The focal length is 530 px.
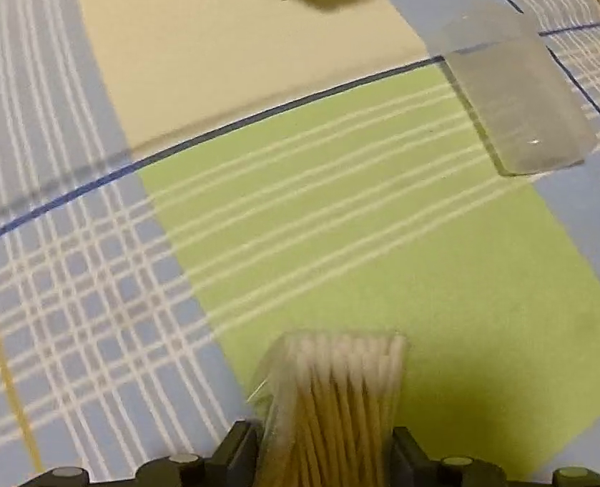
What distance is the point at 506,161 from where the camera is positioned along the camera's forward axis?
0.22m

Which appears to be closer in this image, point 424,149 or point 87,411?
point 87,411

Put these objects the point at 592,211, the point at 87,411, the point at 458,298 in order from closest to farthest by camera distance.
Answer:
1. the point at 87,411
2. the point at 458,298
3. the point at 592,211

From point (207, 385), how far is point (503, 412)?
0.11 metres

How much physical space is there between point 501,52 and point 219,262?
18.0 cm

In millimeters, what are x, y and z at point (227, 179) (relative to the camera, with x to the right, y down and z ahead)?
(-28, -25, 204)

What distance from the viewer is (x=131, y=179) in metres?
0.20

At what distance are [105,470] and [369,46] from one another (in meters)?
0.21

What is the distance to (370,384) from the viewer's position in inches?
5.56

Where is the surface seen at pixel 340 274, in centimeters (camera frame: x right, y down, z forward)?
(1.4, 1.1, 19.2)

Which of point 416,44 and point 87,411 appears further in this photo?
point 416,44

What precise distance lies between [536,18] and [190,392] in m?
0.27

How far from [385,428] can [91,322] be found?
0.350 ft

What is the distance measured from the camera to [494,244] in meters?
0.20

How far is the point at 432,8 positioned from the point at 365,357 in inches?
7.94

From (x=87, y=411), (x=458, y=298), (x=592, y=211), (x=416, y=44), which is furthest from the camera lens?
(x=416, y=44)

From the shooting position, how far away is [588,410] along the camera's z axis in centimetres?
17.9

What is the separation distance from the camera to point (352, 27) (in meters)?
0.25

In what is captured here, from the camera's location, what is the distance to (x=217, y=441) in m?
0.16

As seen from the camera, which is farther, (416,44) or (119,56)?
(416,44)

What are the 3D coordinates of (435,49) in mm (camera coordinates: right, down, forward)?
(65, -97, 247)

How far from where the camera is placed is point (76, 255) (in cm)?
18.5

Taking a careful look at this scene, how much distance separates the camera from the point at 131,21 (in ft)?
0.77
